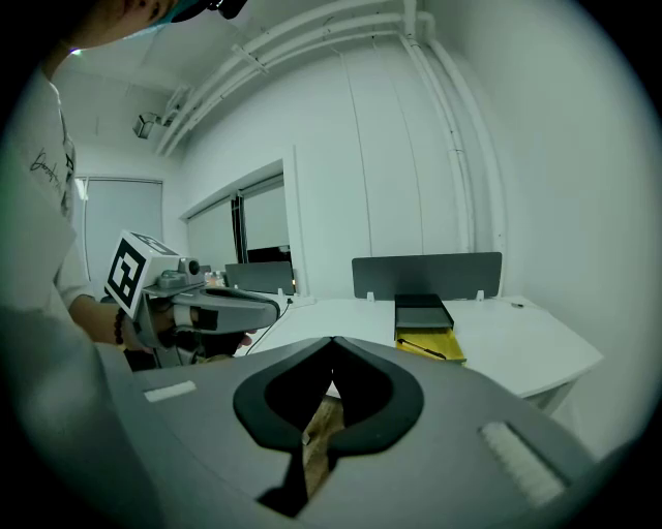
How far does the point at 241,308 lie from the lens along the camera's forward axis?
132mm

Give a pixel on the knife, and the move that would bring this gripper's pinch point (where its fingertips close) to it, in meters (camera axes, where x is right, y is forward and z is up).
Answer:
(438, 354), offset (0.326, 0.274, -0.230)

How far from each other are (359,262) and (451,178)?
727 millimetres

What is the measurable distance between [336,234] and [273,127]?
1.092 m

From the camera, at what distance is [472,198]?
2.092 feet

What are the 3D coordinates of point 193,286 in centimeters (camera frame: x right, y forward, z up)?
(-16.6, 15.0, -3.0)

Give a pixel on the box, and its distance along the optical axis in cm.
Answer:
(418, 309), 57.5 cm

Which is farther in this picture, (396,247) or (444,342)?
(396,247)

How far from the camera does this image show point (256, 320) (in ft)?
0.456

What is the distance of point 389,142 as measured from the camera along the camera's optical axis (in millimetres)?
778

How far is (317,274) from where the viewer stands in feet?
3.540

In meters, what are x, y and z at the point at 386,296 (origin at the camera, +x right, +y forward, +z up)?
(0.295, 0.827, -0.189)

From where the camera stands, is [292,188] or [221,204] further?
[221,204]

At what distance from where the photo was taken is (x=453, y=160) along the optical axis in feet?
1.996

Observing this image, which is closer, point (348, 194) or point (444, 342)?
point (444, 342)

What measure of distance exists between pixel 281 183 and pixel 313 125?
1.815ft

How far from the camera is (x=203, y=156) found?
4.715 ft

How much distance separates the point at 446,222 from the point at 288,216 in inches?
39.85

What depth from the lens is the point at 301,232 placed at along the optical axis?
1064mm
